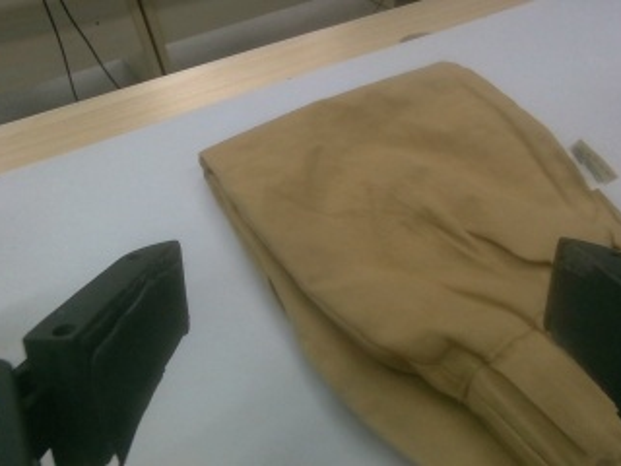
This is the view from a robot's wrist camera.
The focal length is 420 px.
Operator: How much distance separates the camera from the point at column 109, row 189?
1) 89.2 cm
2) 24.1 cm
3) 12.6 cm
4) 46.4 cm
Robot: 2
Operator: Tell me by how much the point at column 445, row 189 is farther from the camera than the point at column 460, row 313.
1) 5.0 cm
2) 2.5 cm
3) 1.2 cm
Robot: 1
Operator: Camera distance of the point at column 377, row 253?
1) 9.3 cm
2) 18.2 cm
Robot: 2
Operator: Report the depth value at the point at column 373, row 371.
1) 9.2 cm
2) 15.6 cm
Robot: 2
Operator: Could you figure out which of the point at column 373, row 113 and the point at column 458, row 61 is farther away?
1) the point at column 458, row 61
2) the point at column 373, row 113
Robot: 1
Operator: what is distance between the point at column 373, row 371 and the point at column 460, row 313
1) 3.9 cm
2) 8.1 cm
Robot: 1
